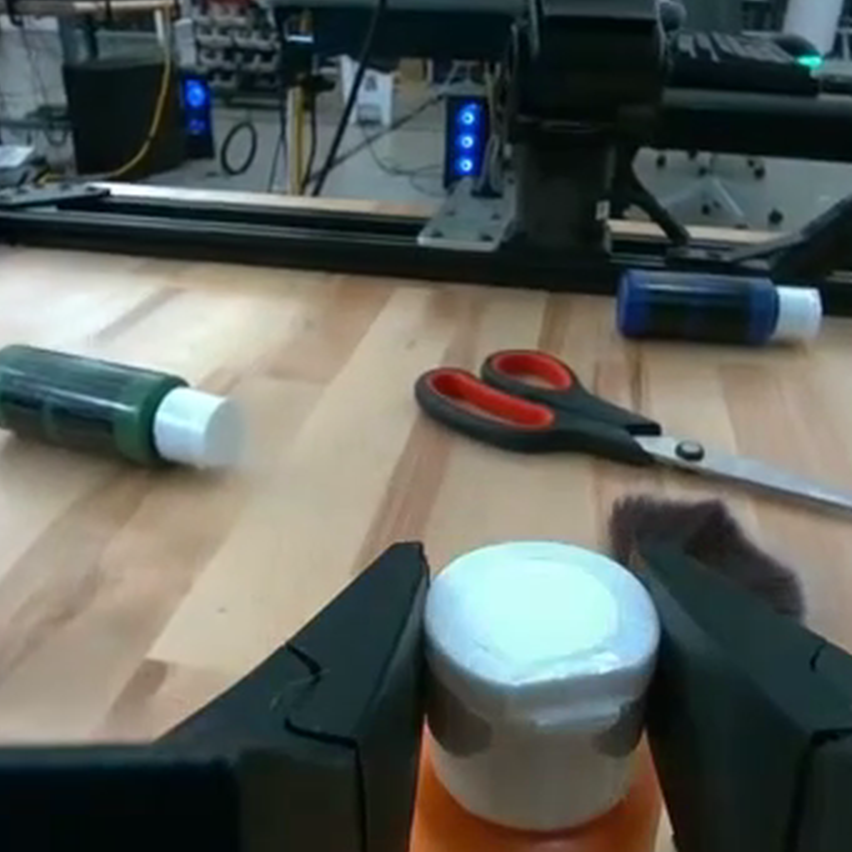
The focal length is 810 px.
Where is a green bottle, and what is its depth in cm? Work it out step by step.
Location: (86, 403)
Edge pixels: (101, 453), (119, 365)
Apparent size = √((119 - 101)² + (453 - 365)²) = 90 px
Physical size ≈ 3.2 cm
Depth = focal length × physical size / apparent size = 810 × 3.2 / 90 = 28.8 cm
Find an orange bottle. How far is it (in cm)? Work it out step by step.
Location: (535, 783)
Edge pixels: (428, 708), (640, 708)
Apparent size = 640 - 428 = 212 px
Physical size ≈ 2.2 cm
Depth = focal length × physical size / apparent size = 810 × 2.2 / 212 = 8.4 cm
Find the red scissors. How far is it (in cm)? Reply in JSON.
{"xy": [518, 408], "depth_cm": 32.7}
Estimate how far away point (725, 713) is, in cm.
7.4
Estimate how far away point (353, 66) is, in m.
0.938
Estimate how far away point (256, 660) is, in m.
0.215
